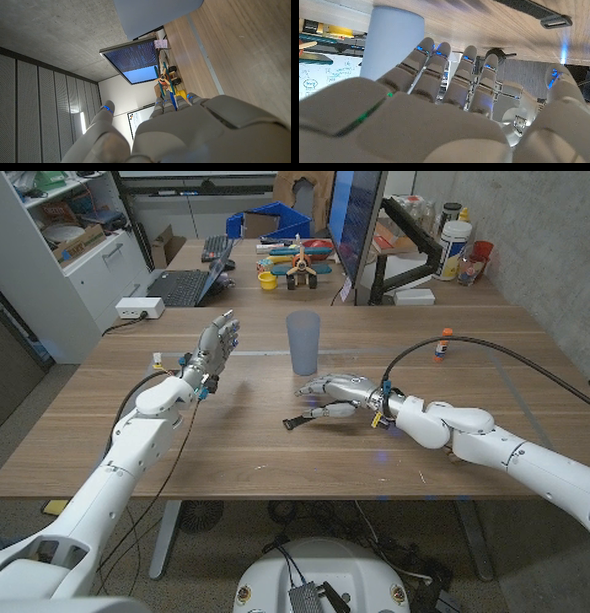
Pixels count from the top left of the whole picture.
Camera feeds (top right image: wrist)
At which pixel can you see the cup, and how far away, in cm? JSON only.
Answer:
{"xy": [391, 34], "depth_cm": 23.9}

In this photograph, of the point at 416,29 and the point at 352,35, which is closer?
the point at 416,29

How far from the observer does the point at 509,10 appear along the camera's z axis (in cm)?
16.6

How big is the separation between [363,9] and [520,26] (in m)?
0.227

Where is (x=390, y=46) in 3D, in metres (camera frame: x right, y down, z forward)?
(-0.065, -0.043, 0.238)

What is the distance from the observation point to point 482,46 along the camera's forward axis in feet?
1.624

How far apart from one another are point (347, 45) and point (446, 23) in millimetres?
1987

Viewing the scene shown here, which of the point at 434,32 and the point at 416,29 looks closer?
the point at 416,29

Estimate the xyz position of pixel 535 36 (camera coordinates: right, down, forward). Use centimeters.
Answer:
(15.0, -6.9, 26.2)

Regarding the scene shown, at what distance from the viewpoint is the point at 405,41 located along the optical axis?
24.3cm

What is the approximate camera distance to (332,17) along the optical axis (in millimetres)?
398

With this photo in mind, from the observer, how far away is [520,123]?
37.3cm

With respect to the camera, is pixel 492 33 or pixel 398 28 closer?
pixel 398 28

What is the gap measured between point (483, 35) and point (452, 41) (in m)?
0.161

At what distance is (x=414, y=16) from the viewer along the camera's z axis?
251mm

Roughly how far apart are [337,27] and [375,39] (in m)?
0.576

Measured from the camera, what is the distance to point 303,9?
357mm

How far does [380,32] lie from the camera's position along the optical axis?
0.791ft
